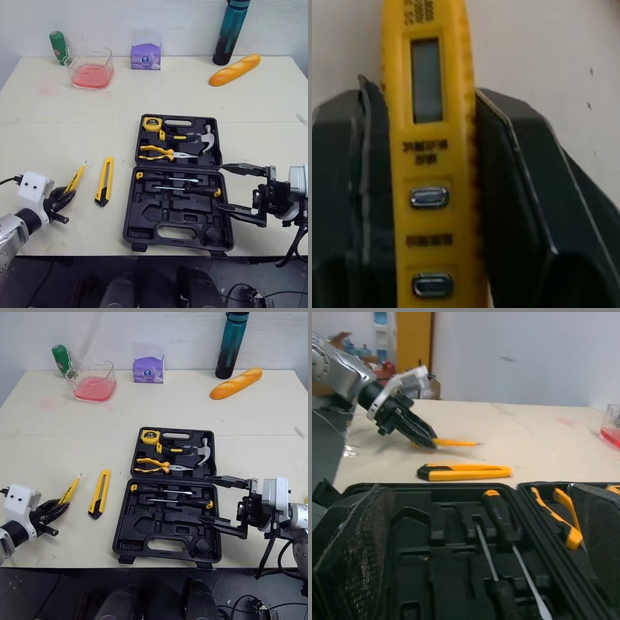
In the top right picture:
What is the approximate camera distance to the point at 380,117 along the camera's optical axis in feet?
0.262

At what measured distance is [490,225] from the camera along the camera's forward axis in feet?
0.264

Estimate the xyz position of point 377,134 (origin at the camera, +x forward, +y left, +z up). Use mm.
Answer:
(76, 14, 3)

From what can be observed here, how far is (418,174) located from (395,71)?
2.2 centimetres

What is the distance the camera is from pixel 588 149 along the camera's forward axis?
0.370 ft

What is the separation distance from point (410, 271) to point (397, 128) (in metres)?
0.026

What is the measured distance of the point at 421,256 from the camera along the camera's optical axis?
0.270 feet

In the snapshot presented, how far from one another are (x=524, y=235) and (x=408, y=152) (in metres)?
0.030

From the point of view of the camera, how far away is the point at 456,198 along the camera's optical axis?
0.084 meters

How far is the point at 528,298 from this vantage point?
0.067m

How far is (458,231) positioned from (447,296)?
0.035 ft

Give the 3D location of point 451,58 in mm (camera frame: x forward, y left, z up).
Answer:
(91, 3, 18)

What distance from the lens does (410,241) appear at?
8.3 cm

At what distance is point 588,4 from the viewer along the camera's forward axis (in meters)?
0.125

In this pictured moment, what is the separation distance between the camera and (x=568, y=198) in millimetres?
67

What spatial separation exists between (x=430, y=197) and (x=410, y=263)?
1.2cm

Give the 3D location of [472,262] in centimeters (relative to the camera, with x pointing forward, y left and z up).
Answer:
(8.2, -0.1, -1.8)
